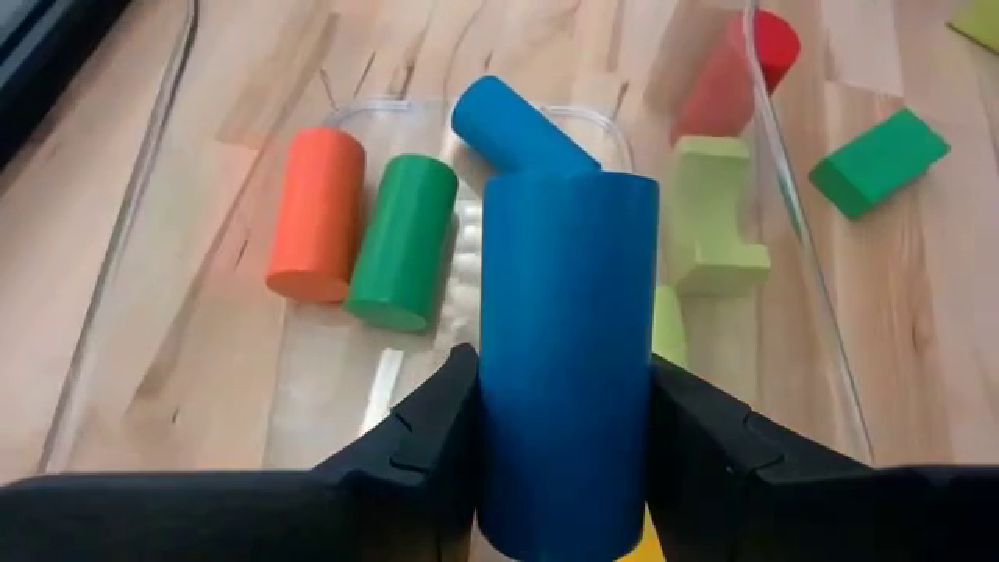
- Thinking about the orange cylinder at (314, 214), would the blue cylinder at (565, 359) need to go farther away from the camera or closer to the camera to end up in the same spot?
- Farther
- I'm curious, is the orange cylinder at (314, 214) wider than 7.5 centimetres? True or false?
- False
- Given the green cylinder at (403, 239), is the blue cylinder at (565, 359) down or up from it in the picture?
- Down
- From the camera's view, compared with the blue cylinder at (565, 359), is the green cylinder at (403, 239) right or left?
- Left
